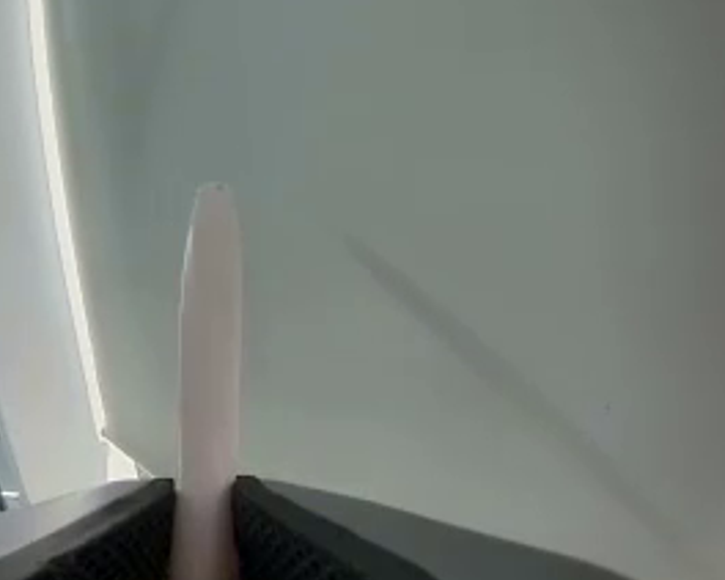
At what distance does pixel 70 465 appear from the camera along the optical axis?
569 mm

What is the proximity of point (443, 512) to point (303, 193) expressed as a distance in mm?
237

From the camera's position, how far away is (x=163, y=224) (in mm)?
388

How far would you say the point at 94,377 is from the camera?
0.599 m

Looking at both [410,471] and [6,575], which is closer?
[6,575]

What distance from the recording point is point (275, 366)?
343mm

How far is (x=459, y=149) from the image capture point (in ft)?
0.732

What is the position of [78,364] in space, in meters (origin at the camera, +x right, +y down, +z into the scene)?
(-0.460, 0.133, 0.576)

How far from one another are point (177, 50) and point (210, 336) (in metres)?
0.332

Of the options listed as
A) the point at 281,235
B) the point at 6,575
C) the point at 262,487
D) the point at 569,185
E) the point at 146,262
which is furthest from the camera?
the point at 146,262

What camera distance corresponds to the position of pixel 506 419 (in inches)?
9.59

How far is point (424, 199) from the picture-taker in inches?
9.50

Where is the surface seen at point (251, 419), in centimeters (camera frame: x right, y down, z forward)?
(-9.9, 12.4, 37.9)

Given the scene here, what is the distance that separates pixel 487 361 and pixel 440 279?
52 mm

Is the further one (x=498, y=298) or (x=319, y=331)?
(x=319, y=331)

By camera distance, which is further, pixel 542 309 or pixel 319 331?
pixel 319 331

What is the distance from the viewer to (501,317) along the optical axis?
0.767 feet

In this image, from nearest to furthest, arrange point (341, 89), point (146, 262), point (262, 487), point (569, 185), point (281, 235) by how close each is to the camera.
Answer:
point (262, 487) → point (569, 185) → point (341, 89) → point (281, 235) → point (146, 262)

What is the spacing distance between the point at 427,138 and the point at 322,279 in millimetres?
117

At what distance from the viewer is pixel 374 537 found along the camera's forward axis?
7.9 cm

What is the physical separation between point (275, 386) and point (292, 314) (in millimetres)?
71

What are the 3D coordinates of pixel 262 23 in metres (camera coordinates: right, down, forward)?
(-0.060, -0.192, 0.263)

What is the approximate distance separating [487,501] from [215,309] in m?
0.232
